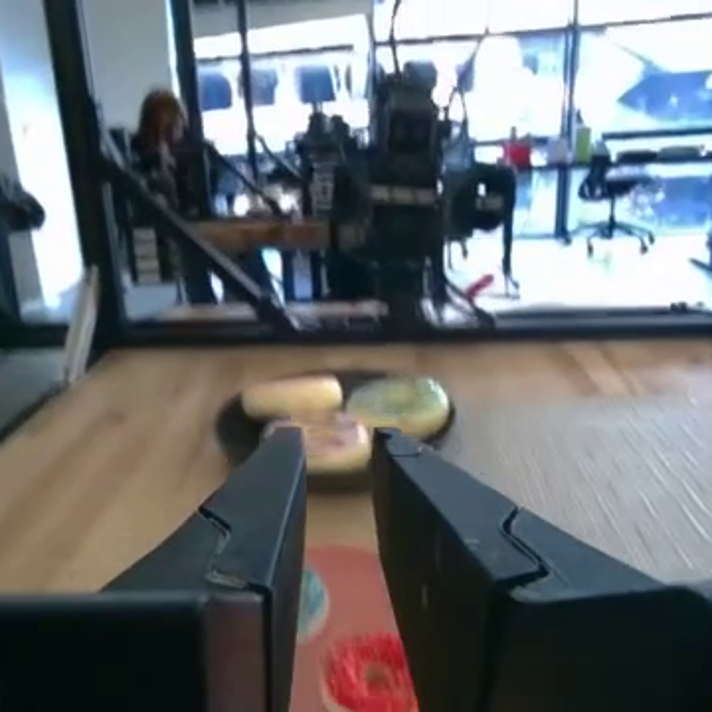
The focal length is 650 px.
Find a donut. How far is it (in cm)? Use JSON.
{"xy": [402, 404], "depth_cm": 51.0}
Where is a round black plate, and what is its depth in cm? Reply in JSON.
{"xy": [240, 432], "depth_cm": 52.6}
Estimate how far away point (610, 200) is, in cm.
438.1
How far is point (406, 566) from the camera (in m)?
0.088
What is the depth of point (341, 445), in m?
0.459
